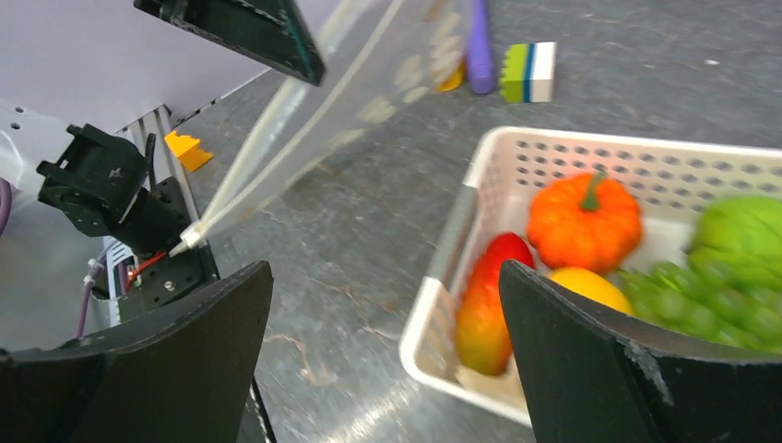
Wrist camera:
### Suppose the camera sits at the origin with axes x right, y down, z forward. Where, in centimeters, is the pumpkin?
(14.0, 0.6, 28.4)

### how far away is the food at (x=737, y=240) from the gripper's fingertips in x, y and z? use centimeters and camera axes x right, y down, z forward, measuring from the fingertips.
(22.3, -0.6, 10.2)

